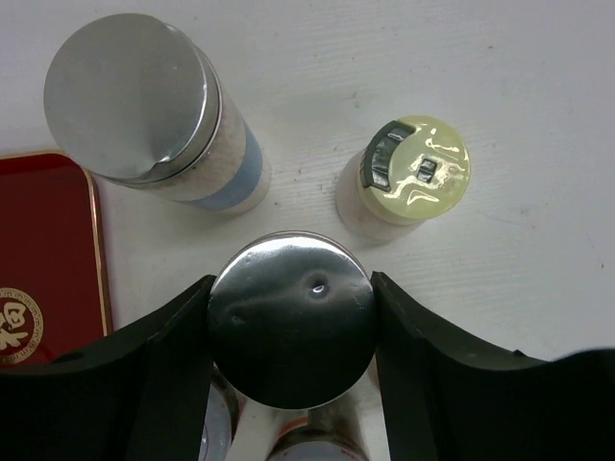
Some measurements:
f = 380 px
**Which is the more distant of the surface at (246, 180) and the surface at (327, 62)?**
The surface at (327, 62)

**Can you tell how far the surface at (164, 236) is from the camera? I need it in mm.**
About 273 mm

**What's the depth of the surface at (304, 203) in this frame? I need it in mm.**
About 271 mm

**For the surface at (195, 236) and the surface at (395, 230), whose distance to the camera is larger?**
The surface at (195, 236)

